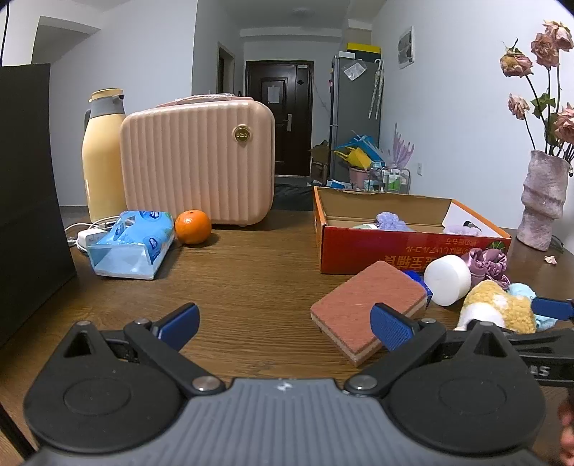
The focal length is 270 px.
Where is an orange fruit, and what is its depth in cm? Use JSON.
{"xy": [192, 225], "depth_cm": 41.8}
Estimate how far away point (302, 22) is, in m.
3.208
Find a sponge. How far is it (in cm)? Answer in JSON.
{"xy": [341, 314], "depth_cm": 23.6}
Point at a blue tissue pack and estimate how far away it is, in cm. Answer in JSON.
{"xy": [132, 251], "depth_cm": 31.5}
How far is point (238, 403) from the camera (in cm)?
5.2
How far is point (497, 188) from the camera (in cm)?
88.5
